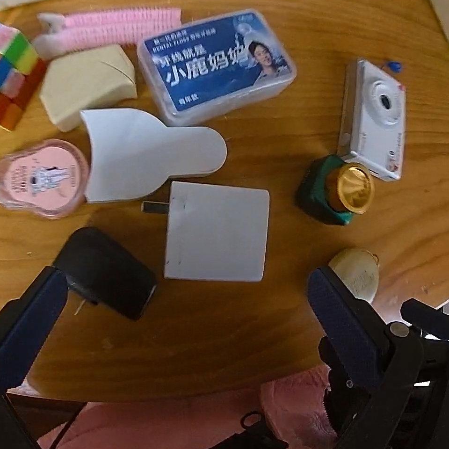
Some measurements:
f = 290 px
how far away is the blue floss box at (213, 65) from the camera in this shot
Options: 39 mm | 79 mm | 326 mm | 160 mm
160 mm
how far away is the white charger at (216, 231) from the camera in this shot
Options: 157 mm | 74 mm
157 mm
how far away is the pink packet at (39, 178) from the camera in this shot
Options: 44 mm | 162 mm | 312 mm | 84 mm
162 mm
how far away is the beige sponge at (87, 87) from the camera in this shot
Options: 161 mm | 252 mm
161 mm
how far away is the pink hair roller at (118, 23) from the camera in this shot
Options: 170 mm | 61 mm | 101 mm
170 mm
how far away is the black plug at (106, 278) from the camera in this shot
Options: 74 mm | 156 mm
156 mm
